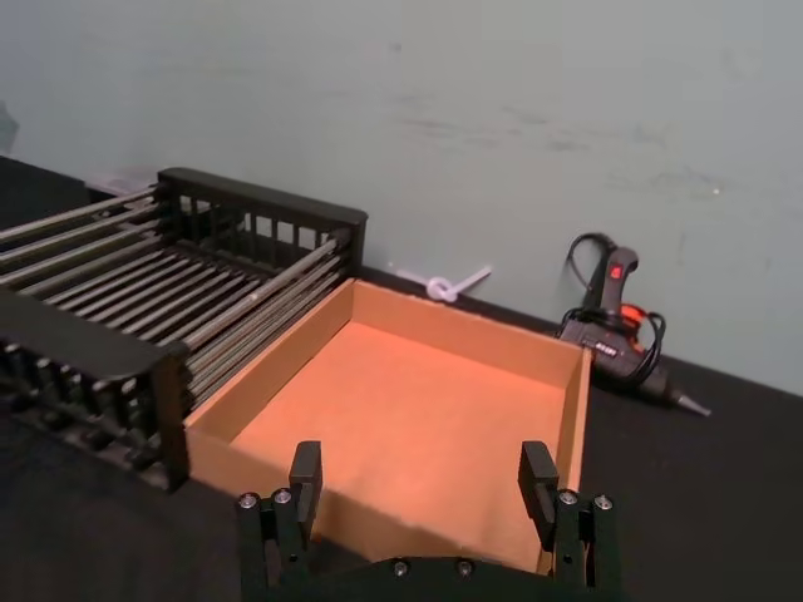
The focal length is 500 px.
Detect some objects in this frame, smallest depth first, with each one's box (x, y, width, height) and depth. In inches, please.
orange cardboard box: [186, 280, 404, 291], 13.5 in
black dish rack: [0, 168, 368, 322], 15.0 in
white cable tie: [396, 266, 96, 38], 19.2 in

